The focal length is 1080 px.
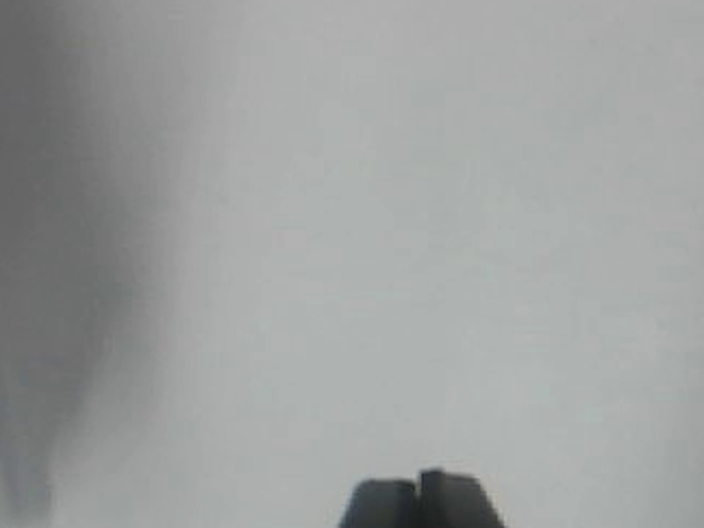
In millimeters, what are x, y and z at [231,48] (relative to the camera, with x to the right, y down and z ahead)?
(-29, -52, 263)

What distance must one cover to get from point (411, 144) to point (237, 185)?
0.046 m

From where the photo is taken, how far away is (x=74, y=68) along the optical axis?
0.283m

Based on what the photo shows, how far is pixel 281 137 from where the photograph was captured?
255 millimetres

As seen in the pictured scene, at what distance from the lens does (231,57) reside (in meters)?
0.263

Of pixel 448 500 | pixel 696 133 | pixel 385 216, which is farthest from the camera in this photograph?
pixel 385 216

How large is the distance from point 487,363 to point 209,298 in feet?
0.235

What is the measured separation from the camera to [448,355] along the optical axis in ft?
0.768

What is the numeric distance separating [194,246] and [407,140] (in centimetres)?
6.0

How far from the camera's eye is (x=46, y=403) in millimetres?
280

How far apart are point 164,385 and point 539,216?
10.2 cm

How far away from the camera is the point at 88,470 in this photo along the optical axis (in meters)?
0.274

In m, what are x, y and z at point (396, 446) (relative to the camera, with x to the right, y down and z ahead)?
(0.010, 0.040, 0.239)

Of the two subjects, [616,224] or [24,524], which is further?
[24,524]

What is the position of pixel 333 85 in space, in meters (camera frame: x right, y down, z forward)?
(-0.004, -0.041, 0.250)

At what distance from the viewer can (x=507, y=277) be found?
22.9 cm

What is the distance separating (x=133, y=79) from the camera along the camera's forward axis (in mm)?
275

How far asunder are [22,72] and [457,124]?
4.83 inches

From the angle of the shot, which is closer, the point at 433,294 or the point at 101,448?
the point at 433,294

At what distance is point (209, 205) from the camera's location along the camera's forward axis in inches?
10.35

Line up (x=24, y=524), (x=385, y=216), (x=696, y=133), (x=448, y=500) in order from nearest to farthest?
(x=448, y=500) < (x=696, y=133) < (x=385, y=216) < (x=24, y=524)

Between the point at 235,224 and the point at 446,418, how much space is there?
6.9cm

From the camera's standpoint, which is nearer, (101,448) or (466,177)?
(466,177)
